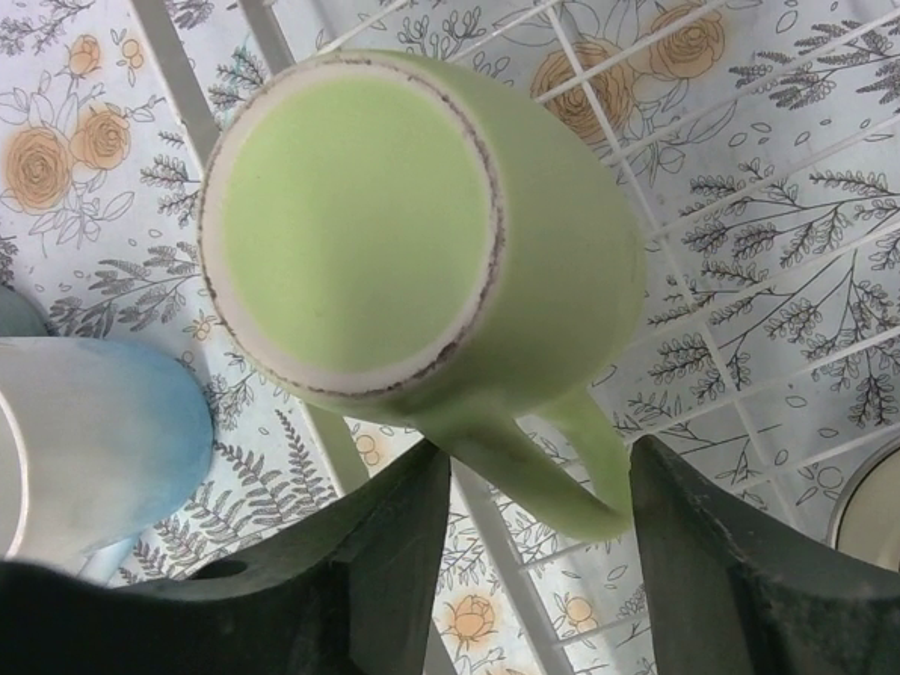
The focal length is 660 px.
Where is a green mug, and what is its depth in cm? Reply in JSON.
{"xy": [422, 237], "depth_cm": 10.0}
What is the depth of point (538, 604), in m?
0.255
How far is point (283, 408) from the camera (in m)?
0.281
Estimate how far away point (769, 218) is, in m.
0.228
